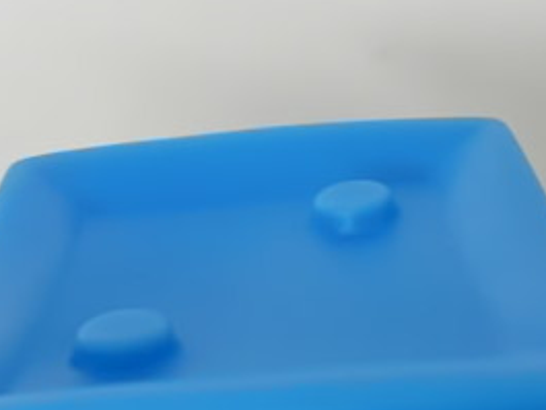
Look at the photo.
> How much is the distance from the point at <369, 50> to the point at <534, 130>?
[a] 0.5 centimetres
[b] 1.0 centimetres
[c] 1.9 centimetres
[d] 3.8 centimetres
d
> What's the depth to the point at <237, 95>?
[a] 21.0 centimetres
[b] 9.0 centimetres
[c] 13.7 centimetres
a
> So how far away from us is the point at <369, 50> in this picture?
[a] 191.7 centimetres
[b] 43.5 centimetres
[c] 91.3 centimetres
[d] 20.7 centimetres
d
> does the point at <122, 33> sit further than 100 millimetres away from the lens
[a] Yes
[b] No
a
